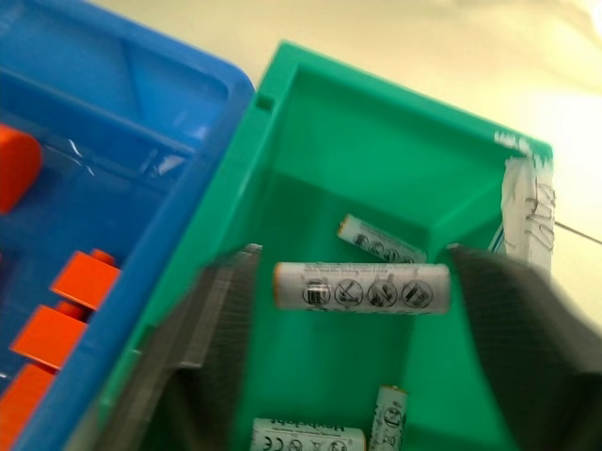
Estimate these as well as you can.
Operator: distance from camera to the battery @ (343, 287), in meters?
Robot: 0.109
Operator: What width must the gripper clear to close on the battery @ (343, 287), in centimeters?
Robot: 1.4
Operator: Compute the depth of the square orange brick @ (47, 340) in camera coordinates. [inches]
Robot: 5.6
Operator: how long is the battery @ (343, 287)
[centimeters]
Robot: 5.0
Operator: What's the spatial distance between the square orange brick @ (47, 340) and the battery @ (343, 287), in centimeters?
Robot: 11.9
